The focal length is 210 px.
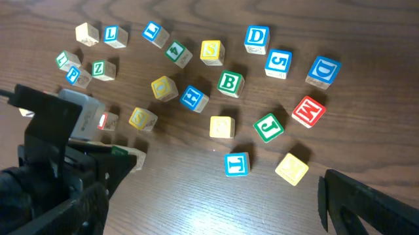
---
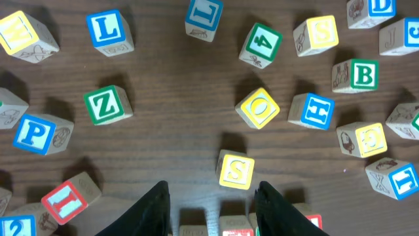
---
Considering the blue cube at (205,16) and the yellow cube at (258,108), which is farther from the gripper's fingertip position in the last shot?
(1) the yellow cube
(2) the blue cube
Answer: (2) the blue cube
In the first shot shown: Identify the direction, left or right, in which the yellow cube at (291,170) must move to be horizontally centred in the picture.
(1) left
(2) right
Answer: (1) left
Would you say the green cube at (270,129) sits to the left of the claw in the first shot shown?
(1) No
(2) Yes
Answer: (1) No
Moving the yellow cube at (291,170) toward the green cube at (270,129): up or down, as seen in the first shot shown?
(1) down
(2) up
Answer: (2) up
